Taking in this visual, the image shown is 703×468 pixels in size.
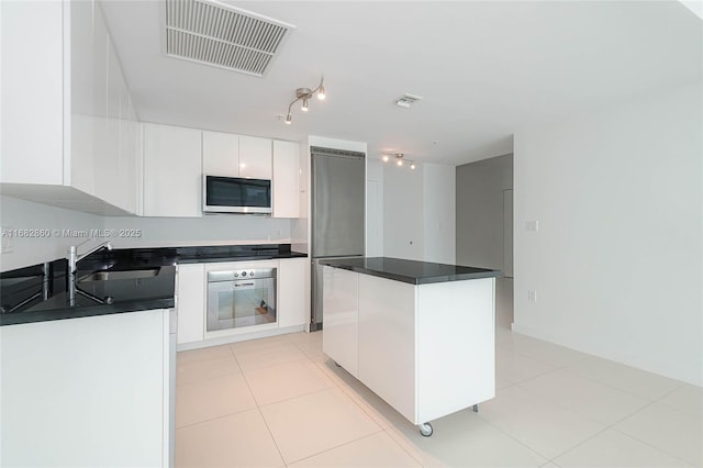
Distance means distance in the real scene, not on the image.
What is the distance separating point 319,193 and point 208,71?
1820mm

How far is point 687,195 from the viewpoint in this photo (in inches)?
97.7

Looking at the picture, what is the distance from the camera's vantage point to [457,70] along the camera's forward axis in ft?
7.32

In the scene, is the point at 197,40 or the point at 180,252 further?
the point at 180,252

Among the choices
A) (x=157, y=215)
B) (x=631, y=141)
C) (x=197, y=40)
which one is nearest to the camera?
(x=197, y=40)

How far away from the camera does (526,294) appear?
3.61 metres

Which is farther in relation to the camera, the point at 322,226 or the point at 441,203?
the point at 441,203

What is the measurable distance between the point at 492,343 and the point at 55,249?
2.82 metres

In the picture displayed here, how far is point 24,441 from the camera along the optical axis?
112 cm

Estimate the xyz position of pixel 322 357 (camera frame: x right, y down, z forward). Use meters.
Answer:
(-0.27, 1.14, 3.00)

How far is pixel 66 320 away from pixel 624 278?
3.80 metres

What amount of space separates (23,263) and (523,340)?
4.04m

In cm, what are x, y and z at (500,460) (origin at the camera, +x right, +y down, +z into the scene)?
(74, 113, 162)

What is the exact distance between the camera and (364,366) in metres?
2.22

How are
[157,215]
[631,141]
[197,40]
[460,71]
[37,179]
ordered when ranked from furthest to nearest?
[157,215]
[631,141]
[460,71]
[197,40]
[37,179]

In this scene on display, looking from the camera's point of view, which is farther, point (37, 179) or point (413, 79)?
point (413, 79)

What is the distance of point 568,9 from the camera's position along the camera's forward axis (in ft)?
5.28

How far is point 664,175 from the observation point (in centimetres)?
260

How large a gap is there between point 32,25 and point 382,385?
2.25 metres

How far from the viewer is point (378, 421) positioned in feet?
6.45

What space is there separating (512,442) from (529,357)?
4.66 ft

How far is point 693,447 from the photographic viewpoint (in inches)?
67.8

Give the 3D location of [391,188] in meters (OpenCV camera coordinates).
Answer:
(0.71, -0.80, 5.72)
